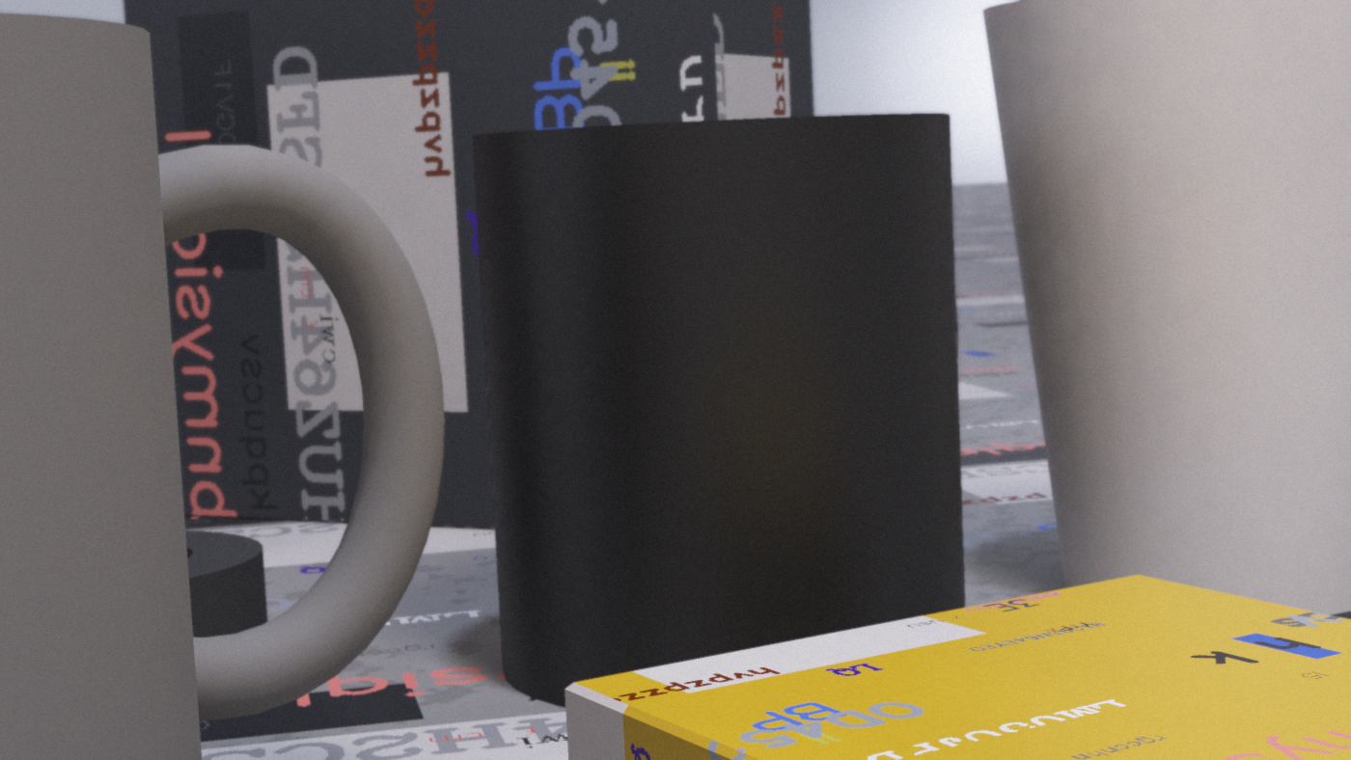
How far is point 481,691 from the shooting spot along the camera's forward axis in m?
0.32

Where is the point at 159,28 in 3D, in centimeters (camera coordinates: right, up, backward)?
(-12.4, 8.5, -48.8)

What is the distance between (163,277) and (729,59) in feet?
0.77

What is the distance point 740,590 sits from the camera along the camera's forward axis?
0.968 feet

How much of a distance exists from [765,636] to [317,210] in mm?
98

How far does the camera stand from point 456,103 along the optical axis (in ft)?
1.49

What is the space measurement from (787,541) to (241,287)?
0.756 feet

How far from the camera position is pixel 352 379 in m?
0.47

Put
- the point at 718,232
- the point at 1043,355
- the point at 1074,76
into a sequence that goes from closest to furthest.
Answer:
1. the point at 718,232
2. the point at 1074,76
3. the point at 1043,355

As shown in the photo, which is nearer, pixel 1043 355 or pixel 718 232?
pixel 718 232

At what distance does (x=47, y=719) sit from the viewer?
0.626 feet

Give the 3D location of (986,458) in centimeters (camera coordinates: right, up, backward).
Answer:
(8.3, -2.1, -53.8)

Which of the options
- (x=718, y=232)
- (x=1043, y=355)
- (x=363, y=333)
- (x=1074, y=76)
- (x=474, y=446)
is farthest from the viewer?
(x=474, y=446)

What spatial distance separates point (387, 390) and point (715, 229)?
0.207 feet

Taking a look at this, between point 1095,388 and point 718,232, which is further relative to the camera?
point 1095,388

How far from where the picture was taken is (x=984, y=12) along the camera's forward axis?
0.36 m

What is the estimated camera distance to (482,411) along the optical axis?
18.14 inches

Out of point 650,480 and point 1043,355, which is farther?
point 1043,355

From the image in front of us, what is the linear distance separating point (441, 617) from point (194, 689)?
15.3 cm

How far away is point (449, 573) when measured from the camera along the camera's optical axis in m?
0.42

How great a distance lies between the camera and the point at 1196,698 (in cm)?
21.4

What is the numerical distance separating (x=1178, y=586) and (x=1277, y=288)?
8.1cm

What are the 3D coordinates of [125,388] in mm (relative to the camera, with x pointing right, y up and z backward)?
(-55, -1, -201)
